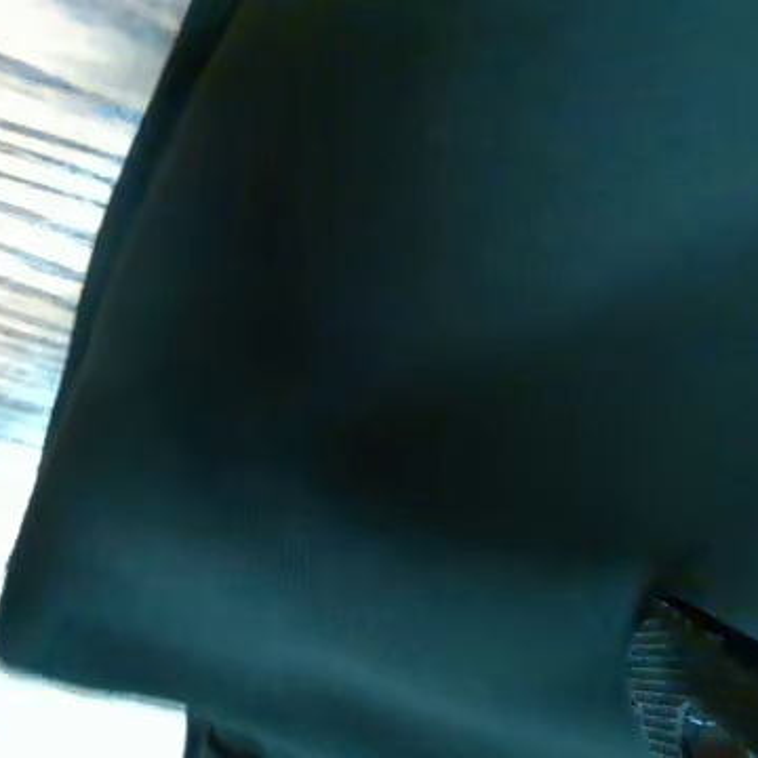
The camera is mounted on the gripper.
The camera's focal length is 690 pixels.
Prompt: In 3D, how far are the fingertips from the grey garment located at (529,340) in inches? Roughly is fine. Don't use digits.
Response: Two inches.

